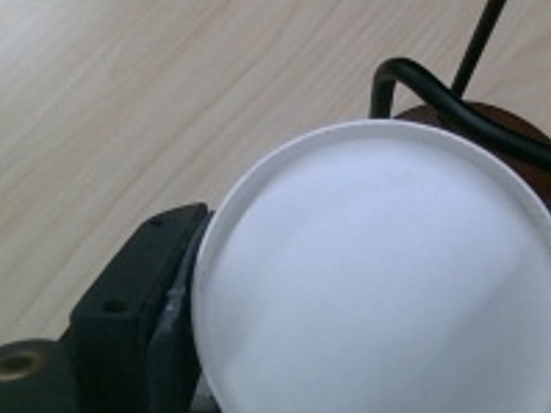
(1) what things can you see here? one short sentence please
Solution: there's a round white dish or lid, a black gripper part, a black cable and something round and brown on a light wood-grain surface.
(2) If you measured straight from the point near (386, 311) to the point at (303, 37) with a ruler, what would you get? Round it.
Solution: approx 26 cm
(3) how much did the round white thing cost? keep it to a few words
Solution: can't tell from the photo
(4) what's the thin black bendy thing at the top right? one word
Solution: cable
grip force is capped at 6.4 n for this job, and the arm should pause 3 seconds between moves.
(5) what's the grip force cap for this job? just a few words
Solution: 6.4 n
(6) How far is it from the point at (541, 84) over to the point at (466, 134)? Round it.
Solution: About 18 cm.
